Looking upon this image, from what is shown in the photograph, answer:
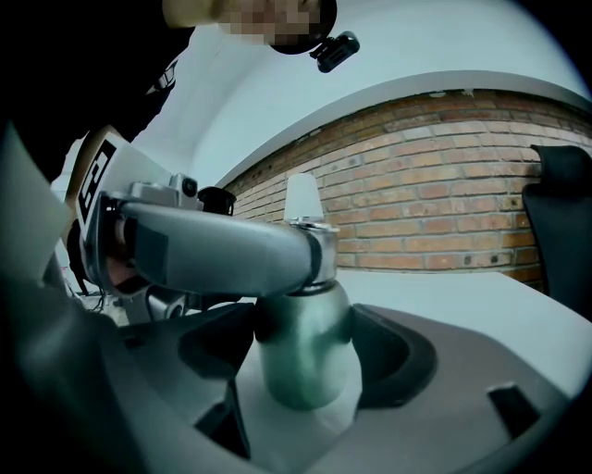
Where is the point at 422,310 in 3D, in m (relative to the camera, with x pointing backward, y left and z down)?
(-0.198, -0.231, 0.138)

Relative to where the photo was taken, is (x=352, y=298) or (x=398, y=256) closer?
(x=352, y=298)

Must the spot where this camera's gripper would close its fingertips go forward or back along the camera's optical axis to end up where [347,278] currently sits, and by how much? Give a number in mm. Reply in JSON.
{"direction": "forward", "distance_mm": 354}

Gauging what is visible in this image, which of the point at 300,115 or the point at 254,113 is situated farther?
the point at 254,113

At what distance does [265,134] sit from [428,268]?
100.0 centimetres

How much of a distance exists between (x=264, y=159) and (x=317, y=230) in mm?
1054

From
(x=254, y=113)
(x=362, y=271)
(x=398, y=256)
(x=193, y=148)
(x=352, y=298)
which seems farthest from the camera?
(x=193, y=148)

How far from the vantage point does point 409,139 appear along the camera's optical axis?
382mm

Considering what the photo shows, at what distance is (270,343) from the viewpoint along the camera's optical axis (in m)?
0.074

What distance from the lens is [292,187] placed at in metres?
0.517

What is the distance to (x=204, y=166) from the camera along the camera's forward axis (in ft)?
4.529

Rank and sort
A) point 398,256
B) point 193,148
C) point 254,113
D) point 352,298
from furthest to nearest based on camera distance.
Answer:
point 193,148, point 254,113, point 398,256, point 352,298

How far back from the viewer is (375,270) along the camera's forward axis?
0.485m

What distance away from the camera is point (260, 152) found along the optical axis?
0.773 meters

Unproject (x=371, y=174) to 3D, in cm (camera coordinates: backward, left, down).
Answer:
(-48.8, -27.7, -25.0)

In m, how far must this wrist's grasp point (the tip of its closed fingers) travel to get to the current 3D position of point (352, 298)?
0.252

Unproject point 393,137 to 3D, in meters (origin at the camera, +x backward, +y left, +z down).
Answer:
(-0.418, -0.364, -0.396)

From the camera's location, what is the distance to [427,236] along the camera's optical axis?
1.214 ft

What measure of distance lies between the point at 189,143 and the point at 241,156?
214.3cm

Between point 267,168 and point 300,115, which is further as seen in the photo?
point 267,168

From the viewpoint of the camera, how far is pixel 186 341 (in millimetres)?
38

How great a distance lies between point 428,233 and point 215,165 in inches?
64.38

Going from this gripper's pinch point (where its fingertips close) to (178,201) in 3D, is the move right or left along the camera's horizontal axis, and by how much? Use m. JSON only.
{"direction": "left", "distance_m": 0.102}

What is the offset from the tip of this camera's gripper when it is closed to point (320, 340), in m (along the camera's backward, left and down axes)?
(0.037, -0.018, 0.005)

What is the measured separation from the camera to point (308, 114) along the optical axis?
50.3cm

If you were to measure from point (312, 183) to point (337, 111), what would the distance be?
1.200 ft

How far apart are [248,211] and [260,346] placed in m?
1.065
